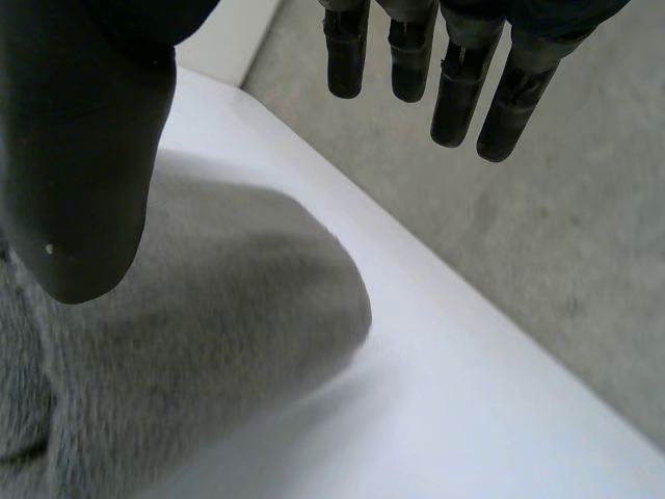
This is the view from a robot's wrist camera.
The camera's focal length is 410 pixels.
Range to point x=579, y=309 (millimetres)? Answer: 567 mm
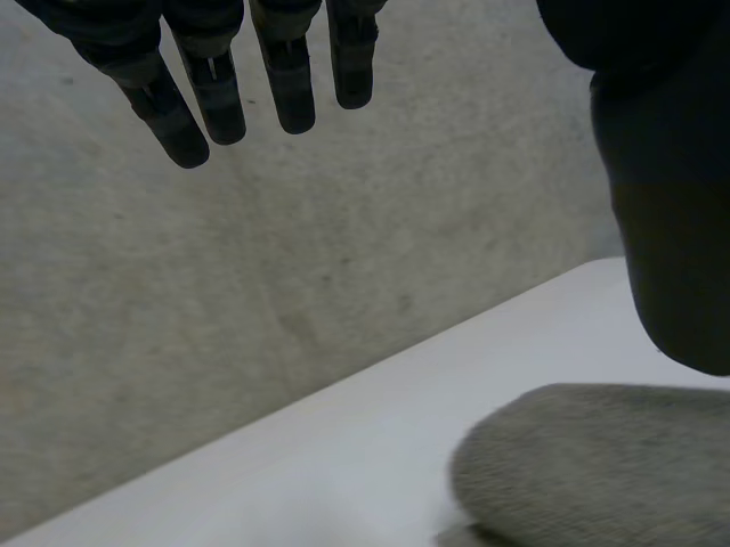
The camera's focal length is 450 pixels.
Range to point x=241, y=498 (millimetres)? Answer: 424 mm
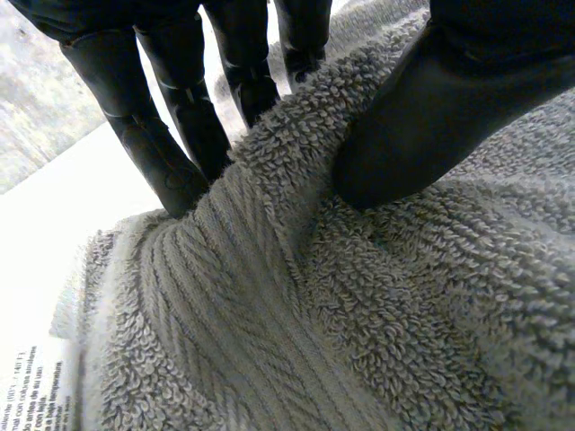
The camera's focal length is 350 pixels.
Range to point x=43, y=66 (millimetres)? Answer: 505 mm
